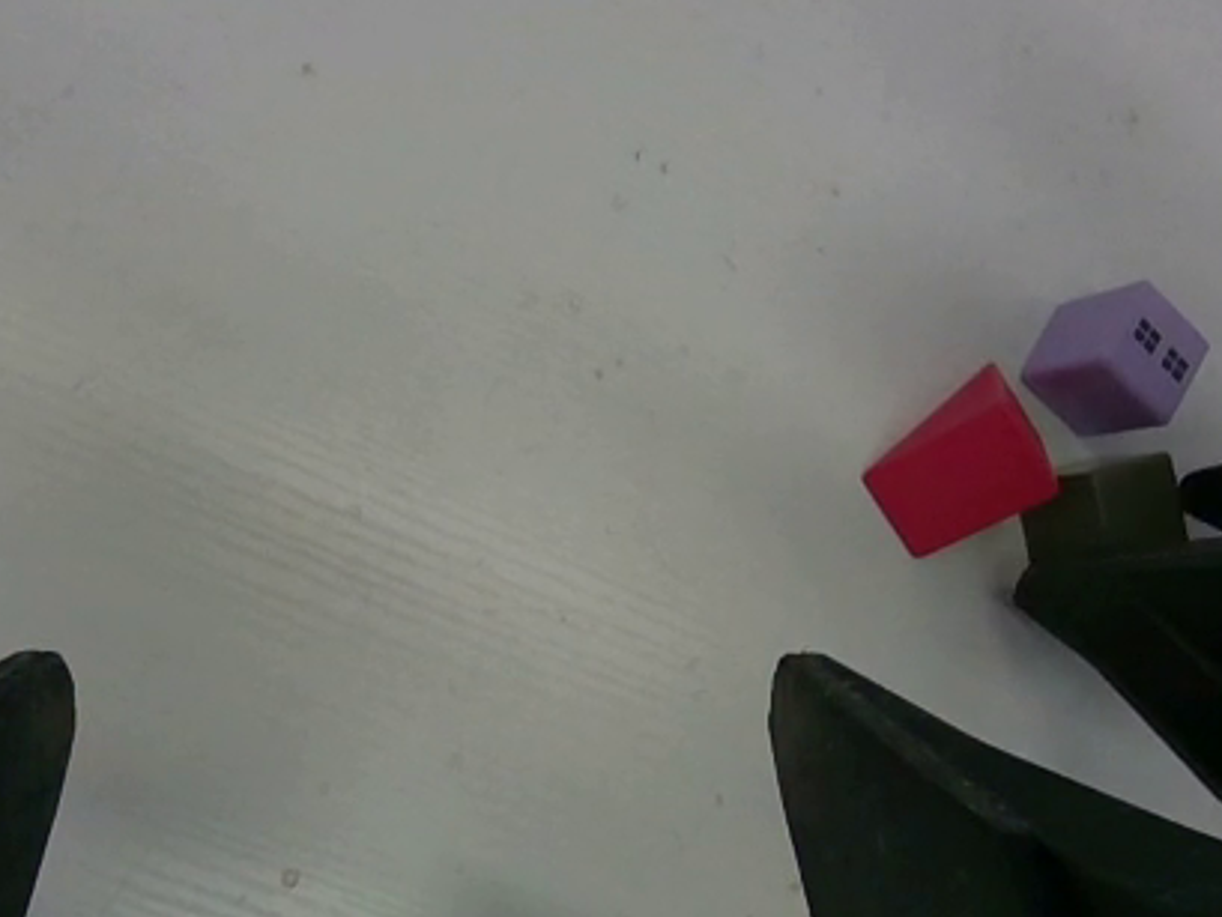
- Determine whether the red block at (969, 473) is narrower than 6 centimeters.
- Yes
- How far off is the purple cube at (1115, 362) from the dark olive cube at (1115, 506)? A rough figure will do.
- About 4 centimeters
